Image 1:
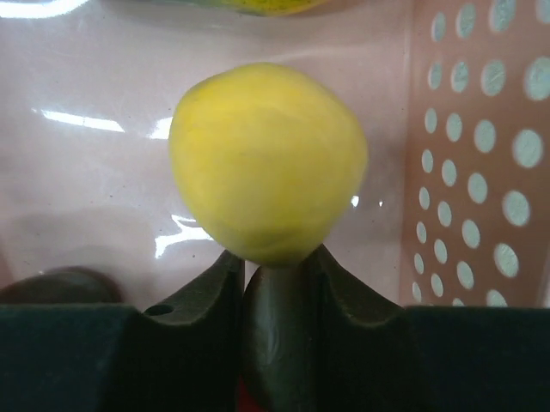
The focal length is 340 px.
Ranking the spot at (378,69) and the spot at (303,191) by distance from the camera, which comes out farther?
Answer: the spot at (378,69)
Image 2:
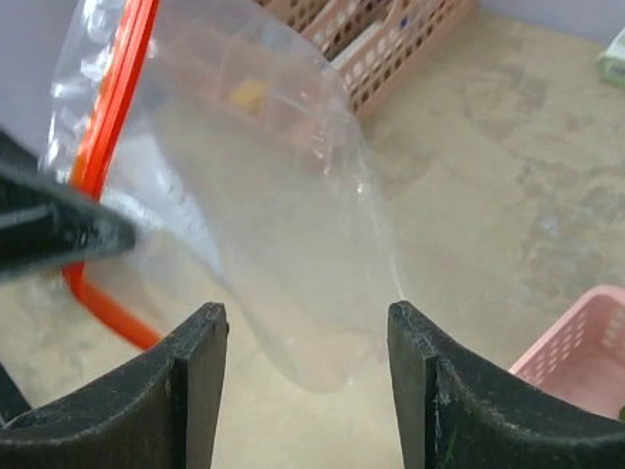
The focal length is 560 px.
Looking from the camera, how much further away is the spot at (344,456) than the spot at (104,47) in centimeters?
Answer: 22.4 cm
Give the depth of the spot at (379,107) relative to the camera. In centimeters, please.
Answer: 66.7 cm
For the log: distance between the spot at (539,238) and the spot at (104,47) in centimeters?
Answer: 42.1 cm
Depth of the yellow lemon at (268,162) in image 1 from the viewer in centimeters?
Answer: 9.1 cm
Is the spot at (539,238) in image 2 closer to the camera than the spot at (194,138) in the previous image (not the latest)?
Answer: no
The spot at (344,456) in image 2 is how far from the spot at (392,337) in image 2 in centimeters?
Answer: 35.4 cm
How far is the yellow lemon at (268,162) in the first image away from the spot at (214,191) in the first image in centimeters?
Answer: 1.7 cm
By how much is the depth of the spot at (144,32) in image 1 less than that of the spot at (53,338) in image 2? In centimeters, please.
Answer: 48.6 cm
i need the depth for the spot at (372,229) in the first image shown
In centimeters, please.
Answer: 15.5 cm
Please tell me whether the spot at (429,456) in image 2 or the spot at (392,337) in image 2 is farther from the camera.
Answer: the spot at (392,337) in image 2
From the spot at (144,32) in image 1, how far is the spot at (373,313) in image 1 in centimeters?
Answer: 12.4 cm
